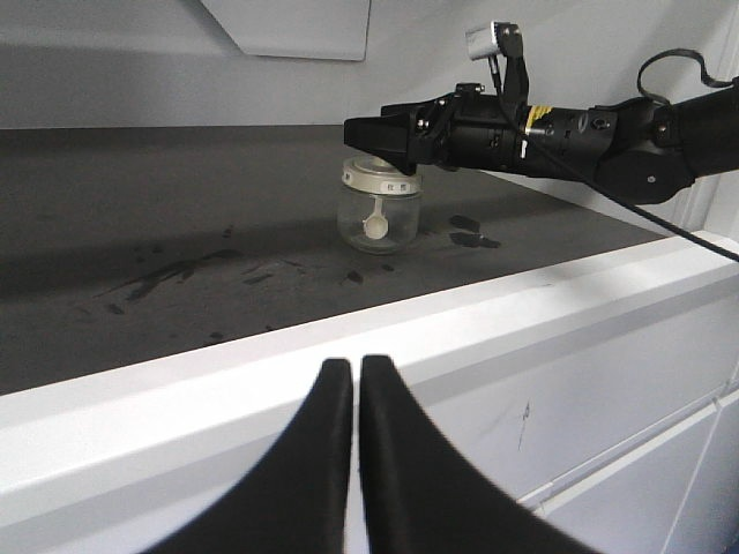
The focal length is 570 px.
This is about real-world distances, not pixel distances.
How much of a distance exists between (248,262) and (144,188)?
24.2cm

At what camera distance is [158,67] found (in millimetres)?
952

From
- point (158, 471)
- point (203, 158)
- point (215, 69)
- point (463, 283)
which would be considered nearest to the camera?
point (158, 471)

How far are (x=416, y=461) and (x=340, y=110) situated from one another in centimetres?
114.3

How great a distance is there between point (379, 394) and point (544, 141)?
380 millimetres

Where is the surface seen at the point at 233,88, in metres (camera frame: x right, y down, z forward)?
(-0.210, -0.302, 1.034)

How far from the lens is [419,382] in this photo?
0.380 m

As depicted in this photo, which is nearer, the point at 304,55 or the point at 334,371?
the point at 334,371

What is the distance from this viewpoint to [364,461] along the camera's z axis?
0.332 ft

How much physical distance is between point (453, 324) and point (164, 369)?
196 mm

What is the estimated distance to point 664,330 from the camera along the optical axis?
57.2cm

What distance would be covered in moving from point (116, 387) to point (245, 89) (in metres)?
0.834

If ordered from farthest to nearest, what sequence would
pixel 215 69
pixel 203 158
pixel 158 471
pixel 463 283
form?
1. pixel 215 69
2. pixel 203 158
3. pixel 463 283
4. pixel 158 471

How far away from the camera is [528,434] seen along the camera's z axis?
0.502m

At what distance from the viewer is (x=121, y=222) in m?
0.570

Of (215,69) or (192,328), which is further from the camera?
(215,69)

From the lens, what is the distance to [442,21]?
944 mm

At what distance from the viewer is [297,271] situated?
19.53 inches

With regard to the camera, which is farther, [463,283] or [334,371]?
[463,283]

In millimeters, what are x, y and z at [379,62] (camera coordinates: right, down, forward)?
(57, -372, 1101)

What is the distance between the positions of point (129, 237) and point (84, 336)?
7.03 inches

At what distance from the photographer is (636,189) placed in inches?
15.95

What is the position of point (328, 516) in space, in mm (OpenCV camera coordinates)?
(-2, 30, 65)
